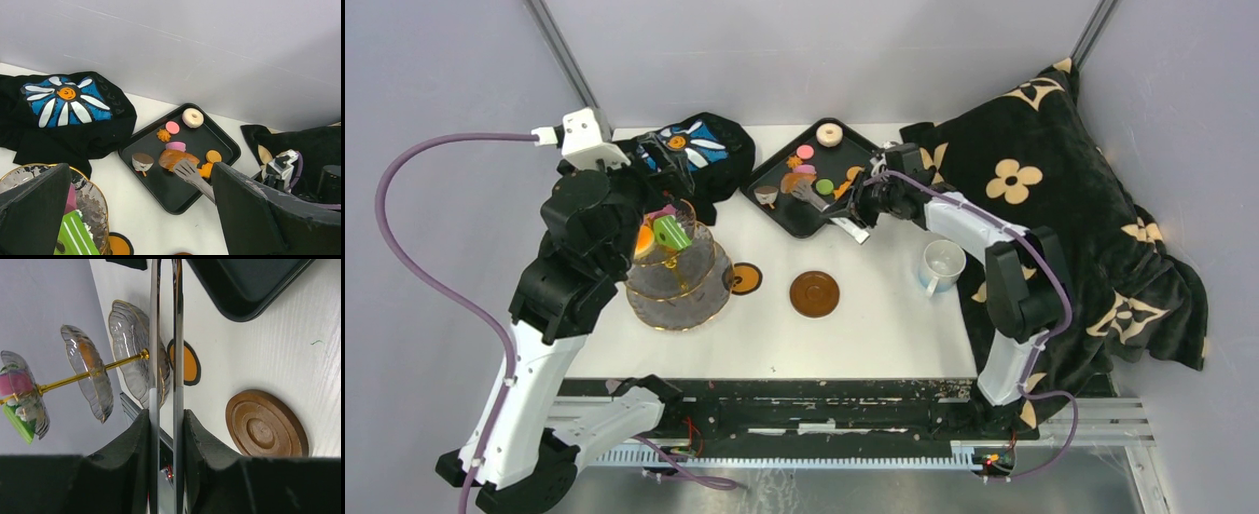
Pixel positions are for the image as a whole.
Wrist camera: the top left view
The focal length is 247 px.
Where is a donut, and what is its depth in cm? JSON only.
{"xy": [193, 117], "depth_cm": 76.4}
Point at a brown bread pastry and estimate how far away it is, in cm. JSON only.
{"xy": [172, 157], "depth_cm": 62.1}
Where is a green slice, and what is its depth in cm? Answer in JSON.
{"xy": [78, 241], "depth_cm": 27.1}
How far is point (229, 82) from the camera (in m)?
0.73
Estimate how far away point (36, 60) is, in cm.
69.5
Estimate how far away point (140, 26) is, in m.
0.60
